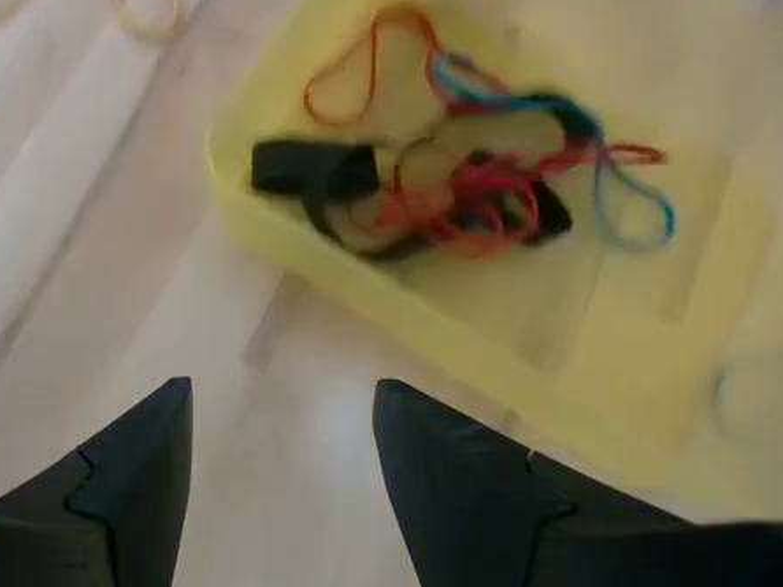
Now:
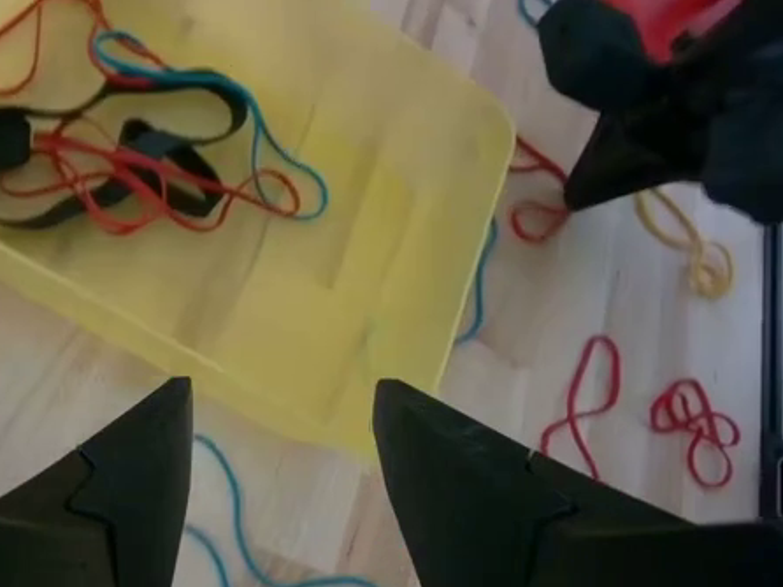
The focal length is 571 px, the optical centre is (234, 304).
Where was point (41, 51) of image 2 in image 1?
[376, 80]
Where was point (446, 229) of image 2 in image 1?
out of view
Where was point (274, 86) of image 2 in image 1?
[611, 100]
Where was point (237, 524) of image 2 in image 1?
hidden
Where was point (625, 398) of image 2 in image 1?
out of view
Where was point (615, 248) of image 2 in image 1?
out of view
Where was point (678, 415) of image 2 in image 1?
out of view
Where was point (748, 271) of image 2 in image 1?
out of view
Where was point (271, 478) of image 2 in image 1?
hidden
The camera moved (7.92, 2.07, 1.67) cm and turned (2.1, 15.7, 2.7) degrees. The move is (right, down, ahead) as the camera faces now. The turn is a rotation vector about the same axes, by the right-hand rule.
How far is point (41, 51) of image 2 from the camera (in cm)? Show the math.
In image 1: (376, 80)
Lens distortion: small
Corrected for the turn = (376, 80) rotated by (-2.1, -15.7, -2.7) degrees = (206, 107)
Parallax in x = 206 - 41 = 165 px
Pixels from centre = 206 - 234 = -28 px
Depth = (focal length · move right - pixels from centre · move ahead) / parallax = (571 · 7.92 - (-28) · 1.67) / 165 = (4522.32 - (-46.76)) / 165 = 4569.08 / 165 = 27.7 cm
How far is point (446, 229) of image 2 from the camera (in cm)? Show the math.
In image 1: out of view, so can't triangulate
Estimated depth ≈ 28.5 cm
